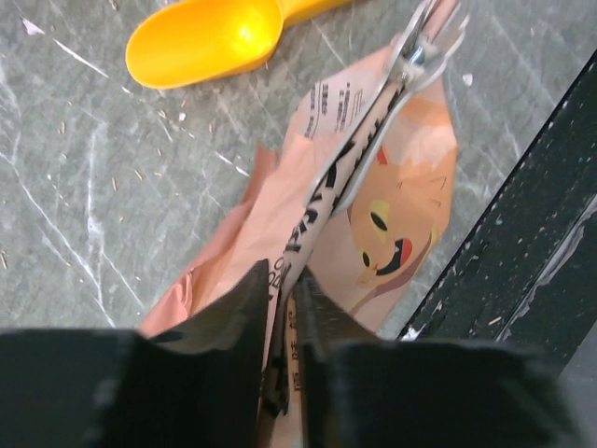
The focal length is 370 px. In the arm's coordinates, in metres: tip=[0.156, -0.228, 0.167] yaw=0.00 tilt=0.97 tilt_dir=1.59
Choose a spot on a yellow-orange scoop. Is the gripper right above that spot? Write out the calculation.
Yellow-orange scoop: pixel (196, 41)
Going straight down, the gripper lands at: (282, 269)
Offset right in the picture ~ -0.078 m
Offset up in the picture ~ 0.170 m
Picture right, in the arm's axes = (cos(yaw), sin(yaw)) = (cos(0.00), sin(0.00)) = (1.000, 0.000)
Picture up, in the arm's axes = (-sin(yaw), cos(yaw)) = (0.000, 1.000)
Move = offset right * picture right + offset up * picture up = -0.078 * (1.000, 0.000) + 0.170 * (0.000, 1.000) = (-0.078, 0.170) m
Target = tip + move = (0.156, -0.228) + (-0.078, 0.170) = (0.078, -0.058) m
Distance to move = sqrt((-0.078)**2 + 0.170**2) = 0.187 m
Lined up (within 0.02 m)? 0.187 >= 0.02, so no
